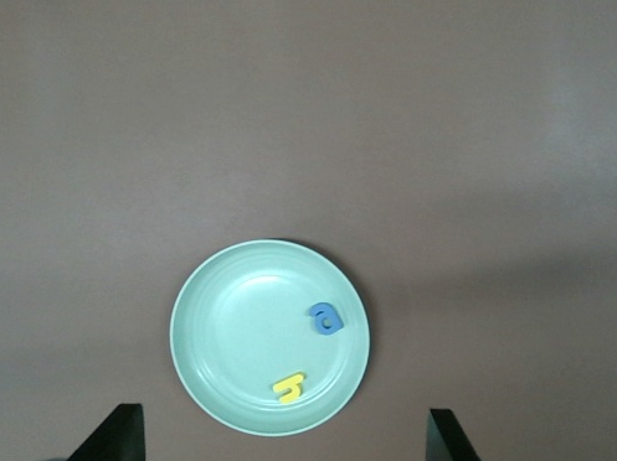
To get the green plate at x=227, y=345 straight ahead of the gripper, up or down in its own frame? Move the gripper down.
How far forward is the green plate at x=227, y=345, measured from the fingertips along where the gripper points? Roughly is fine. The green plate at x=227, y=345: 33 centimeters.
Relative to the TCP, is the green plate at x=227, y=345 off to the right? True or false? false
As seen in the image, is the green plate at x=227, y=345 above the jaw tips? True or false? True.
